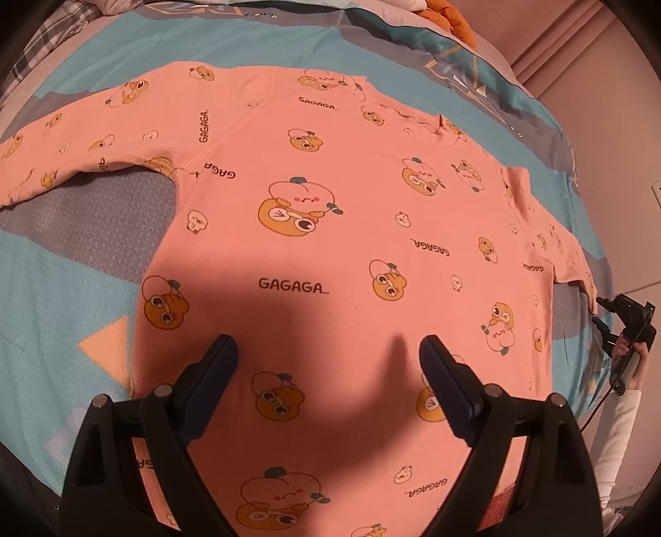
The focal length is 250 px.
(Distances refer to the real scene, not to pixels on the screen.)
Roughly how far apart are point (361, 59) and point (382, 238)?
29.1cm

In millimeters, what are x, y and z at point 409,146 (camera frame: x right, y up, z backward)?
(71, 113, -203)

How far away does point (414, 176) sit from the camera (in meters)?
0.188

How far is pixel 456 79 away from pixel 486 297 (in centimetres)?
50.9

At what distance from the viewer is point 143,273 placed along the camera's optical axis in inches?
4.03

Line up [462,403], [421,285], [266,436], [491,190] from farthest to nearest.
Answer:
[491,190]
[421,285]
[266,436]
[462,403]

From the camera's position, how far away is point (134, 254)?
0.340 feet

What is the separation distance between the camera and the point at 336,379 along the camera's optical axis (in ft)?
0.376

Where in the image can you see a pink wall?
(598, 83)

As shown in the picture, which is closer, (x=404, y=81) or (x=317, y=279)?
(x=317, y=279)

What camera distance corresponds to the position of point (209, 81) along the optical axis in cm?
15.3

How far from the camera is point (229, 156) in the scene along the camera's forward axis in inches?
5.40

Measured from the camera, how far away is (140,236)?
0.351ft

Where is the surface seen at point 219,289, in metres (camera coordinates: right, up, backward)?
(-0.052, -0.009, -0.111)

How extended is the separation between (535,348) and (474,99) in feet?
1.570

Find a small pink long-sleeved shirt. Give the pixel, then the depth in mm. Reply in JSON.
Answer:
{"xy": [330, 215], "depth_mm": 146}

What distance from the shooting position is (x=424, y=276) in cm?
15.5

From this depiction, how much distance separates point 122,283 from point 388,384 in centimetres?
14.8

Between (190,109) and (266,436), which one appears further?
(190,109)
